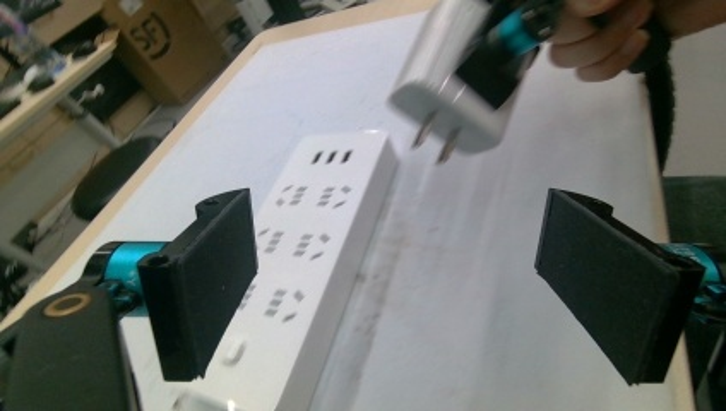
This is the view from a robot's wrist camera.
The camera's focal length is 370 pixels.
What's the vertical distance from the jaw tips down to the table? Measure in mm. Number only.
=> 119
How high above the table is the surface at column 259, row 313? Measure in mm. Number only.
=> 30
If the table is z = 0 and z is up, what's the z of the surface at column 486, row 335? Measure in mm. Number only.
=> 0
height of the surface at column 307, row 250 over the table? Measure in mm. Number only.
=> 30
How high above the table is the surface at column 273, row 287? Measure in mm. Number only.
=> 30
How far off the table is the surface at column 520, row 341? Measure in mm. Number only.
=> 0
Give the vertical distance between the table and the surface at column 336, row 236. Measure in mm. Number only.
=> 30
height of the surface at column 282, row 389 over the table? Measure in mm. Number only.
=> 29
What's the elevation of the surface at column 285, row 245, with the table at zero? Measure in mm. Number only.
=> 30
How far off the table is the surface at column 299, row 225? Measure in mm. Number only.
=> 30
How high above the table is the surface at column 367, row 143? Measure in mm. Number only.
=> 30
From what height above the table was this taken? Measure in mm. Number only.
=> 207
